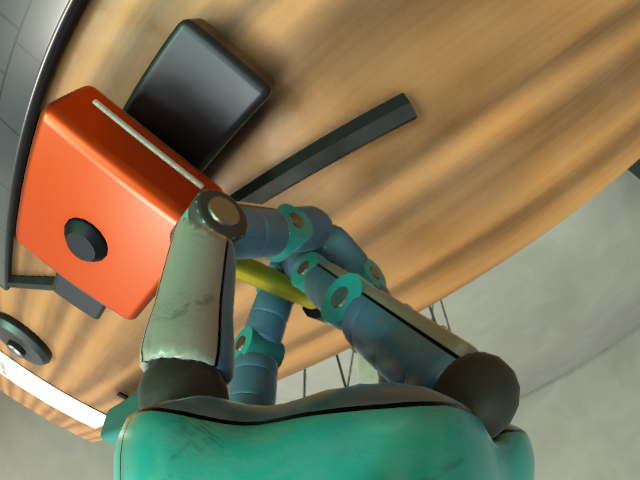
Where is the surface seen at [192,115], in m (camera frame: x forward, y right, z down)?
(0.132, -0.058, -0.057)

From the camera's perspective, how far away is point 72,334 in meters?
0.308

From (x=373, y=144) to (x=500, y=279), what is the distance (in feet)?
4.956

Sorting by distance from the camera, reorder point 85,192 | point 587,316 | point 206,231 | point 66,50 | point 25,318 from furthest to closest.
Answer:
point 587,316 → point 25,318 → point 66,50 → point 85,192 → point 206,231

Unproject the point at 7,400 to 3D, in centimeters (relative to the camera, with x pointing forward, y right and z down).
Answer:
(155.5, -267.5, 137.4)

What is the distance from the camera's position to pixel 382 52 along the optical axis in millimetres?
136

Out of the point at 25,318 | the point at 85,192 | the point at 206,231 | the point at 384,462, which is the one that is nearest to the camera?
the point at 384,462

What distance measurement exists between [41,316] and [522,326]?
7.085 ft

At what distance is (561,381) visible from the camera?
2.241 metres

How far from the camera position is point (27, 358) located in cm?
34.3

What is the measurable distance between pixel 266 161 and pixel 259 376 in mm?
118

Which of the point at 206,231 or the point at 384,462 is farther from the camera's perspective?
the point at 206,231

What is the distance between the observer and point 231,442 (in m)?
0.032

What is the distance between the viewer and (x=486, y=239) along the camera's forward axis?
20.9cm

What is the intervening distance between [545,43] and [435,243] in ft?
0.488

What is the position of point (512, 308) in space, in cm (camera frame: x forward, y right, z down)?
(154.3, 107.4, 38.2)

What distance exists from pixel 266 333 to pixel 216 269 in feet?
0.185

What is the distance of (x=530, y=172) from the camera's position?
0.570ft

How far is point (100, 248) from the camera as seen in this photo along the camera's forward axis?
0.112 m

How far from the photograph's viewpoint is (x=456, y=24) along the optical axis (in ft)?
0.405

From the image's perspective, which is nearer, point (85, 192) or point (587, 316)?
point (85, 192)

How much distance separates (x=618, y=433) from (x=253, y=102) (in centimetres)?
337.1
